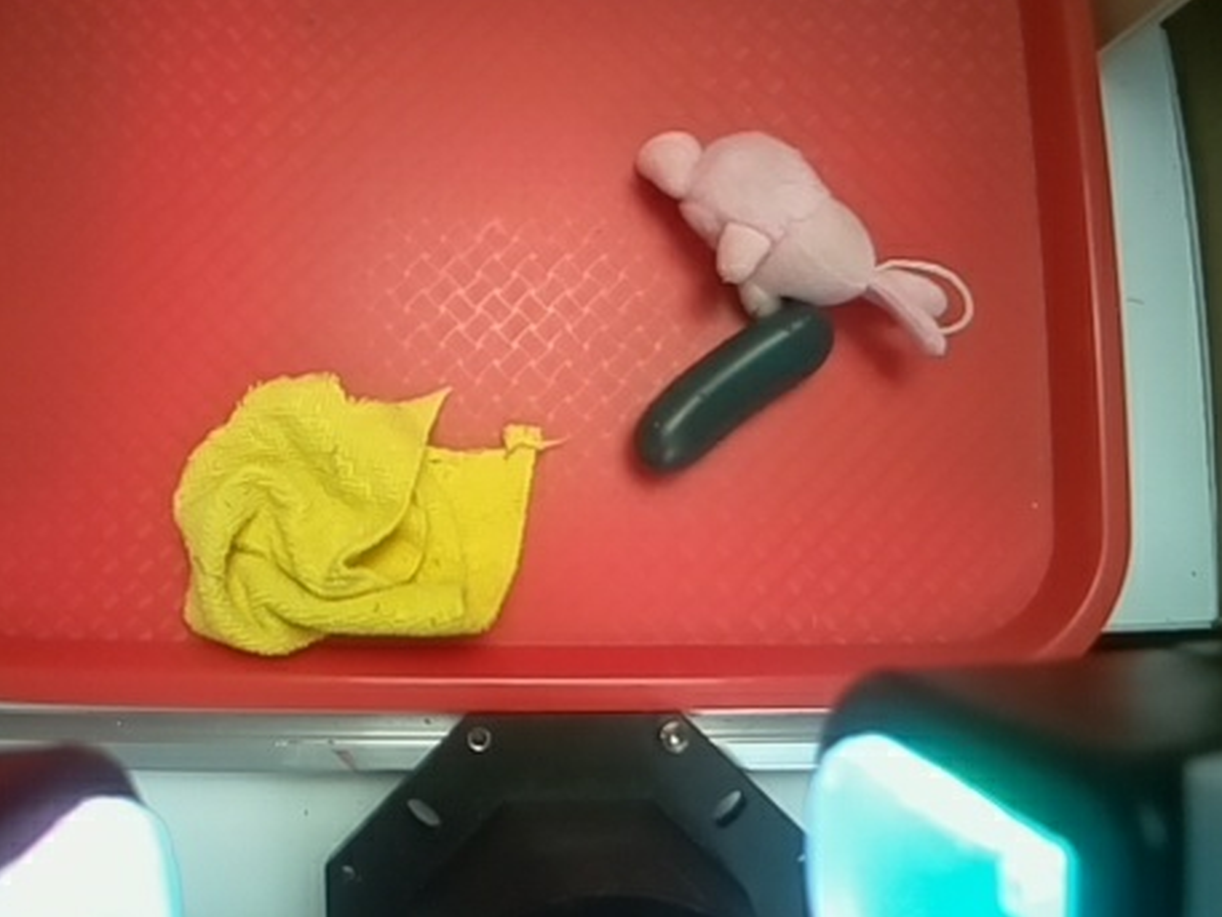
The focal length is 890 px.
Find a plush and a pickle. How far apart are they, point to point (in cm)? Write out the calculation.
Plush: at (779, 233), depth ≈ 25.7 cm
Pickle: at (731, 391), depth ≈ 26.6 cm
Offset across the image ≈ 4.7 cm
Depth offset = 26.6 − 25.7 = 0.9 cm
Total distance = √(offset across the image² + depth offset²) = √(4.7² + 0.9²) = 4.8 cm
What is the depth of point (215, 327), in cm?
28.4
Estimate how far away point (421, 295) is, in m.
0.29
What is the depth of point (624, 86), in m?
0.29
